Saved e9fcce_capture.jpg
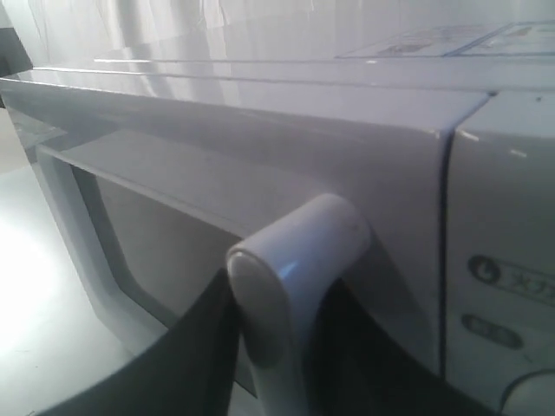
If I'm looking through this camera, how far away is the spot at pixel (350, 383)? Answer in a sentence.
From the lens, the spot at pixel (350, 383) is about 7.3 cm away.
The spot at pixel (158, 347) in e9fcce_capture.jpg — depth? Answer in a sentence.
The camera is separated from the spot at pixel (158, 347) in e9fcce_capture.jpg by 7.7 cm.
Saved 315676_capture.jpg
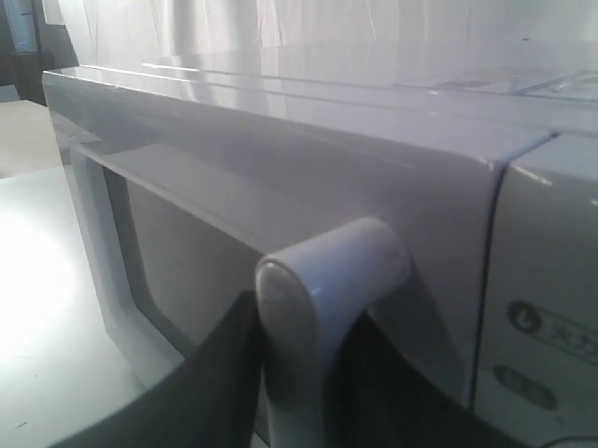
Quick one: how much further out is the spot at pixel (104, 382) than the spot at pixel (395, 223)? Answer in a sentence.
Compared with the spot at pixel (395, 223), the spot at pixel (104, 382) is farther from the lens by 27.3 cm.
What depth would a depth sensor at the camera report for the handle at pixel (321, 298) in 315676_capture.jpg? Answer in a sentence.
The estimated depth of the handle at pixel (321, 298) in 315676_capture.jpg from the camera is 8.6 cm.
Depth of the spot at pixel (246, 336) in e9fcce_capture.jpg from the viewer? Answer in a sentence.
Seen from the camera, the spot at pixel (246, 336) in e9fcce_capture.jpg lies at a depth of 10.2 cm.
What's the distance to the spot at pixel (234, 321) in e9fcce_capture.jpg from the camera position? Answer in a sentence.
In camera coordinates, the spot at pixel (234, 321) in e9fcce_capture.jpg has a depth of 10.1 cm.
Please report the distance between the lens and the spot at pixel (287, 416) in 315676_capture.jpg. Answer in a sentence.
Relative to the camera, the spot at pixel (287, 416) in 315676_capture.jpg sits at a depth of 10.1 cm.
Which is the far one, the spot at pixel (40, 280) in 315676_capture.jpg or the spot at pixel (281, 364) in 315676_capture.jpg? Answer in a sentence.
Of the spot at pixel (40, 280) in 315676_capture.jpg and the spot at pixel (281, 364) in 315676_capture.jpg, the more distant from the viewpoint is the spot at pixel (40, 280) in 315676_capture.jpg.
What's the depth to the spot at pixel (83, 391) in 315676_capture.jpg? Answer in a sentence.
The distance between the camera and the spot at pixel (83, 391) in 315676_capture.jpg comes out to 36.7 cm.
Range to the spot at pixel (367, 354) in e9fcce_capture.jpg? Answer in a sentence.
From the lens, the spot at pixel (367, 354) in e9fcce_capture.jpg is about 7.7 cm away.
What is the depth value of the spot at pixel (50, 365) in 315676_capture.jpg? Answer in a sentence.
The range from the camera to the spot at pixel (50, 365) in 315676_capture.jpg is 40.0 cm.
